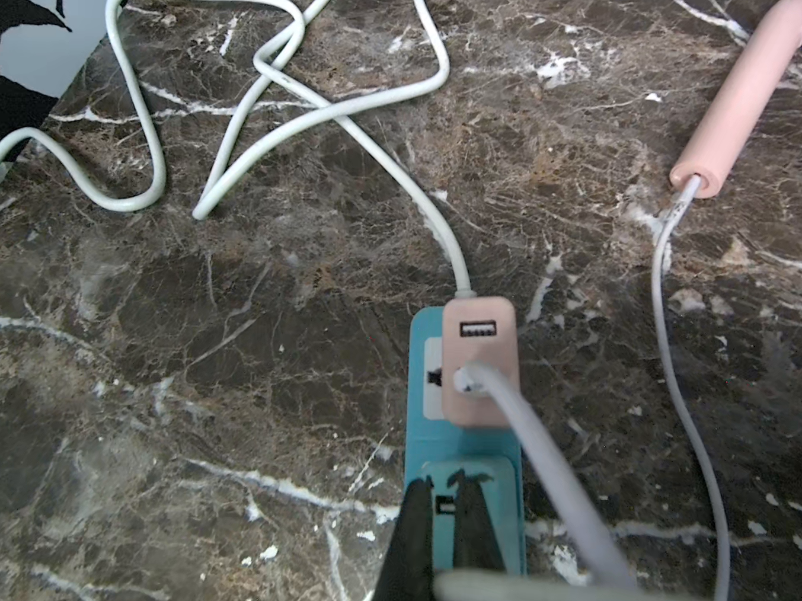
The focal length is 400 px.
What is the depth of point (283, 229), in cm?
25.5
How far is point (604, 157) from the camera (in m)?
0.237
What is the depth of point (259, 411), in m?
0.217
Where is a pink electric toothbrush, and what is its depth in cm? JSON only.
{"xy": [723, 132], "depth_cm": 20.7}
